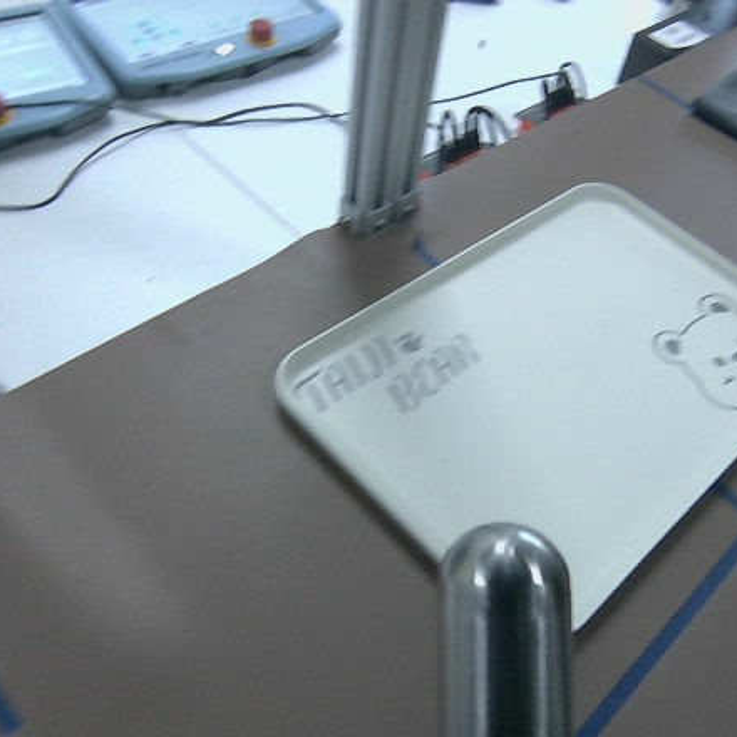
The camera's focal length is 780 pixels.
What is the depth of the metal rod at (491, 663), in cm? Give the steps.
Physical span ≈ 2.3 cm
Edges: (443, 664), (569, 663)
Span in pixels = √((569 - 443)² + (664 - 663)²) = 126 px
Distance = focal length · physical span / span in pixels = 780 · 2.3 / 126 = 14.2 cm
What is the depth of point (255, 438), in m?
0.505
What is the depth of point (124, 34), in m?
0.919
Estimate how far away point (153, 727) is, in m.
0.389
